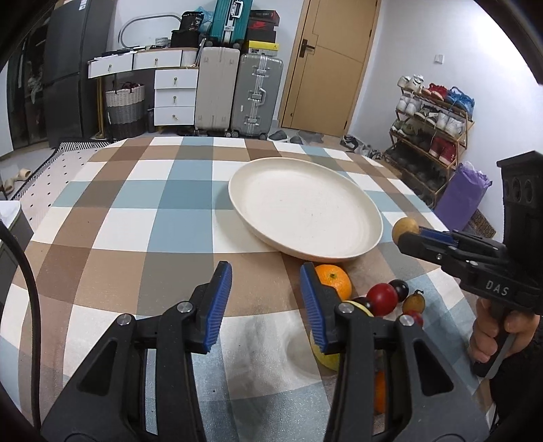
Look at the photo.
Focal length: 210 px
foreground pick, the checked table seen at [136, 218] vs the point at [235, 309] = point at [235, 309]
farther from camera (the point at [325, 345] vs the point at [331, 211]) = point at [331, 211]
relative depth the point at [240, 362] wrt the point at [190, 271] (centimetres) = -5.1
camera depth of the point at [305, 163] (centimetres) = 32.5
